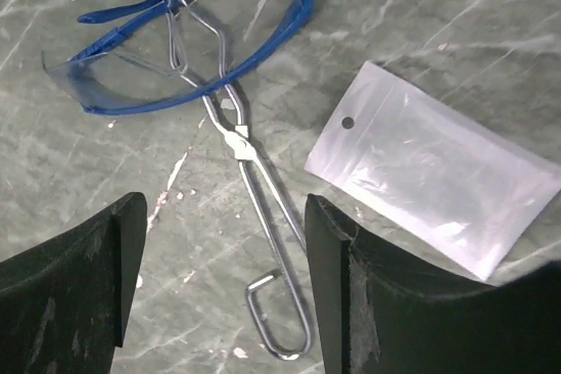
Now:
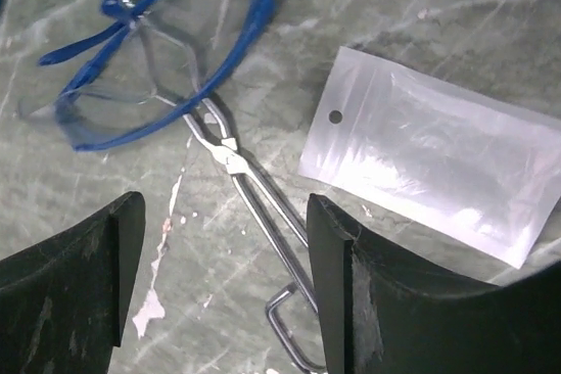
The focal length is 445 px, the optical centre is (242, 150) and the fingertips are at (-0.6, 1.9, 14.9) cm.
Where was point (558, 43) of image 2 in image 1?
[550, 93]
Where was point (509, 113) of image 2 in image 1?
[500, 145]
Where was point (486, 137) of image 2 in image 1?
[478, 162]
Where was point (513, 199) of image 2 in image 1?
[490, 220]
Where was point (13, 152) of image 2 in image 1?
[11, 103]
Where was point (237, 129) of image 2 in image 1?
[252, 118]
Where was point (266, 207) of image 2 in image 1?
[264, 195]
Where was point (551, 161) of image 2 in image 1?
[527, 192]
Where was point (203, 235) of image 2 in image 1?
[197, 213]
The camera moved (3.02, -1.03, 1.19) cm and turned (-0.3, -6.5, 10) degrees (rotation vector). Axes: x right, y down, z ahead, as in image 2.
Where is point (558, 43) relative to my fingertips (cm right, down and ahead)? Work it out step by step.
Match in image 1: (550, 93)
Lens distortion: small
Corrected for the turn = (550, 93) rotated by (0.3, 6.5, -10) degrees = (615, 23)
Parallax in x = 615 − 558 = 57 px
Pixels from centre = 615 − 242 = 373 px
Depth = (focal length × move right − pixels from centre × move ahead) ÷ parallax = (445 × 3.02 − 373 × 1.19) ÷ 57 = (1343.9 − 443.87) ÷ 57 = 900.03 ÷ 57 = 15.8 cm
Right of the camera ≈ 11.4 cm
Down from the camera ≈ -3.8 cm
From the fingertips = (right, down, depth) − fingertips = (11.4, -3.8, 15.8) − (-0.6, 1.9, 14.9) = (12.0, -5.7, 0.9) cm
Is that point where the fingertips would close? no
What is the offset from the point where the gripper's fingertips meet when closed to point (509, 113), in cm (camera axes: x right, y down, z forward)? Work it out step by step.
Match in image 1: (500, 145)
Lens distortion: small
Corrected for the turn = (500, 145) rotated by (0.3, 6.5, -10) degrees = (567, 89)
Parallax in x = 567 − 509 = 58 px
Pixels from centre = 567 − 242 = 325 px
Depth = (focal length × move right − pixels from centre × move ahead) ÷ parallax = (445 × 3.02 − 325 × 1.19) ÷ 58 = (1343.9 − 386.75) ÷ 58 = 957.15 ÷ 58 = 16.5 cm
Right of the camera ≈ 10.1 cm
Down from the camera ≈ -1.3 cm
From the fingertips = (right, down, depth) − fingertips = (10.1, -1.3, 16.5) − (-0.6, 1.9, 14.9) = (10.7, -3.2, 1.6) cm
Is that point where the fingertips would close? no
